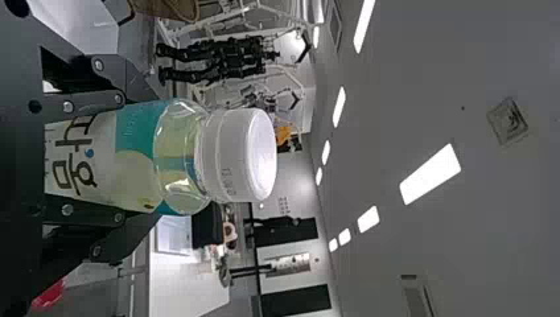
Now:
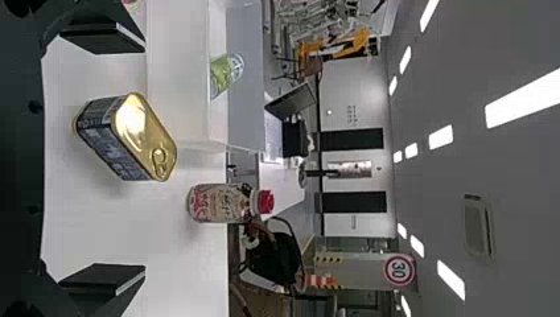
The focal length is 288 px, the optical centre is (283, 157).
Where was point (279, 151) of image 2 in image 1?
[187, 238]
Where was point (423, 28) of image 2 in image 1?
[335, 124]
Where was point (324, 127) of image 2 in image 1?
[257, 221]
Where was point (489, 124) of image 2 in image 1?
[406, 201]
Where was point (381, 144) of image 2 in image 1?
[315, 234]
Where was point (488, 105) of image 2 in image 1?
[401, 183]
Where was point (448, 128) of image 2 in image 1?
[373, 209]
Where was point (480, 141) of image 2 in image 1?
[403, 218]
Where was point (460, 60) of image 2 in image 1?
[370, 147]
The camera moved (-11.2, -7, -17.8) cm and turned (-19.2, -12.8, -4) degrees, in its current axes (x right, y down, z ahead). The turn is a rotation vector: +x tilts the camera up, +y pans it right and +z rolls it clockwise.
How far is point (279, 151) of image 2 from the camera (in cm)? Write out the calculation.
Same point in image 1: (187, 238)
Lens distortion: small
With the camera's turn undone = (187, 238) rotated by (19.2, 12.8, 4) degrees = (255, 134)
Shift in x = 255 − 279 = -24 px
Pixels from centre = 255 − 283 = -28 px
Depth = (focal length × move right − pixels from centre × move ahead) ÷ shift = (288 × (-11.2) − (-28) × (-17.8)) ÷ (-24) = (-3225.6 − 498.4) ÷ (-24) = -3724 ÷ (-24) = 155.2 cm
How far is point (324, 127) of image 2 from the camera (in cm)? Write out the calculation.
Same point in image 1: (257, 221)
Lens distortion: small
With the camera's turn undone = (257, 221) rotated by (19.2, 12.8, 4) degrees = (321, 123)
Shift in y = 123 − 127 = -4 px, too small to triangulate
Depth ≈ 819.6 cm
